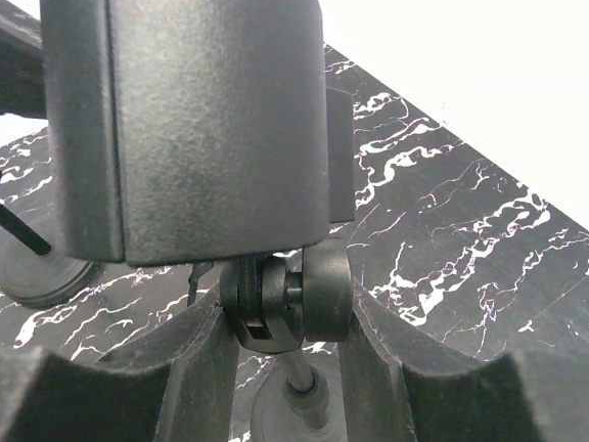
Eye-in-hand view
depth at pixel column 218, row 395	9.3cm
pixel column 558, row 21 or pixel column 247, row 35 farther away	Pixel column 558, row 21
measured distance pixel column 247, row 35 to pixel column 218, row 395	7.8cm
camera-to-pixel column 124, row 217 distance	6.7cm
